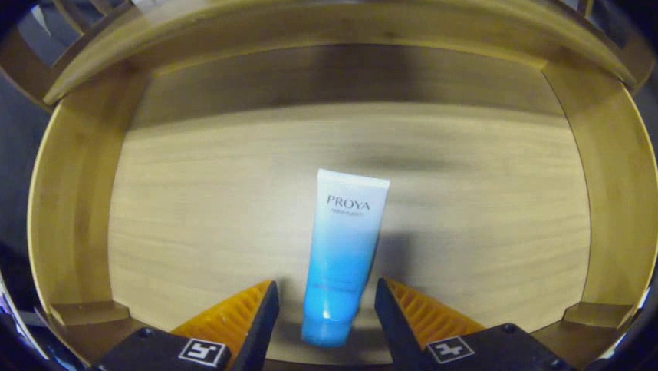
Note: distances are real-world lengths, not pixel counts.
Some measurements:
The direct distance between point (x=163, y=177) and point (x=498, y=293) works out to 30.1 centimetres.
Point (x=332, y=87) has a depth from the camera of 19.8 centimetres.
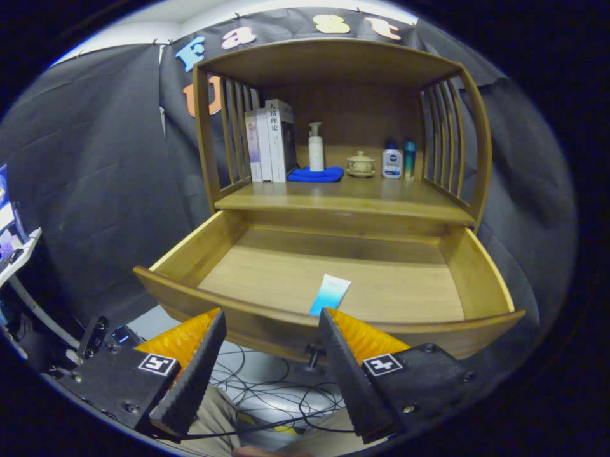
The direct distance between the blue cloth seen at (x=316, y=174) and the lidded cup seen at (x=361, y=164) works out to 14.1 centimetres.
The drawer seen at (x=220, y=250) has a depth from the camera of 39.9 centimetres.
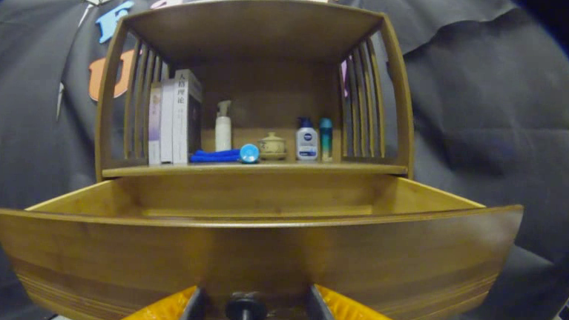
The direct distance between the wooden countertop seen at (x=357, y=168) and the small lidded pot seen at (x=273, y=145) works out to 30.6 centimetres.
The small lidded pot seen at (x=273, y=145) has a depth from the camera of 63.2 centimetres.
